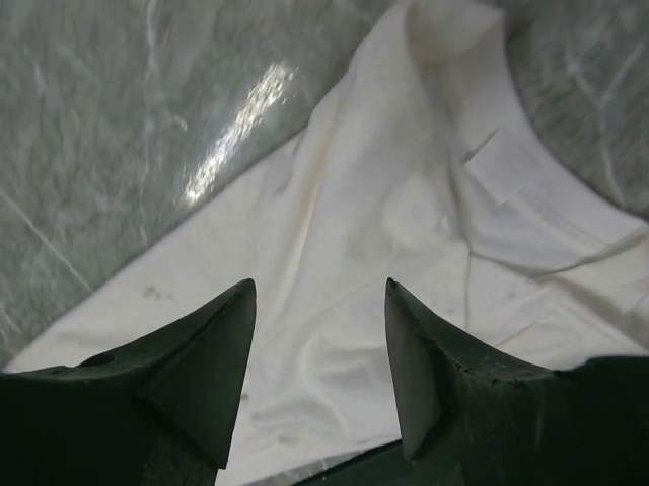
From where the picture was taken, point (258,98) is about 209 mm away.
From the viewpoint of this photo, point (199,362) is 89 mm away.
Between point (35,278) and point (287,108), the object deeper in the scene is point (35,278).
